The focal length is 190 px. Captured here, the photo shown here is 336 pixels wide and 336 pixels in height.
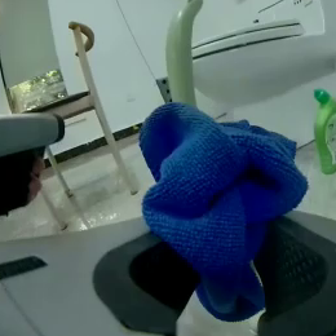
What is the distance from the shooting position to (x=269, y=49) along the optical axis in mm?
425

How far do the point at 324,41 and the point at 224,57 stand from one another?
1.327ft

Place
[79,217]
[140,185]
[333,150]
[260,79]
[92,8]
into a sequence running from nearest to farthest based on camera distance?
[333,150], [260,79], [79,217], [140,185], [92,8]

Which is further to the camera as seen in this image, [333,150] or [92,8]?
[92,8]

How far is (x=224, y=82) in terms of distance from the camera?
1.688 ft

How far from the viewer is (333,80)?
56.6 cm

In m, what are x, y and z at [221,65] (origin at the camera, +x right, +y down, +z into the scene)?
(0.135, -0.279, 0.472)

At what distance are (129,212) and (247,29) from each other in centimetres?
68.9

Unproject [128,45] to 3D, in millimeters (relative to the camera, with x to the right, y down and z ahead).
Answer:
(-505, -1276, 1937)

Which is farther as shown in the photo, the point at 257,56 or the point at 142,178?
the point at 142,178

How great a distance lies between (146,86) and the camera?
2098mm

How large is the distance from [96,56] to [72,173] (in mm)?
1246

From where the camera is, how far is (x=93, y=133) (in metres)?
2.140

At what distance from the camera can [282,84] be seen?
0.526 metres

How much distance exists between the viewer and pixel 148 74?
206.3 centimetres

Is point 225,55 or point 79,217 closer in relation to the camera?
point 225,55

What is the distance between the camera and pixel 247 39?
41.1 centimetres

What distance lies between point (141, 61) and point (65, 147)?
1223 millimetres

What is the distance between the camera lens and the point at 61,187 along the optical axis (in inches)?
51.94

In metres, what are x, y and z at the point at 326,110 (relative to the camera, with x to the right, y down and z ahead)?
(0.372, -0.123, 0.350)

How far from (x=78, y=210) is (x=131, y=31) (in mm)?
1911

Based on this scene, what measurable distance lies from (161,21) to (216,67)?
1.980 metres

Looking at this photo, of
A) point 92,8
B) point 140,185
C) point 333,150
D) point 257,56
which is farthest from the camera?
point 92,8
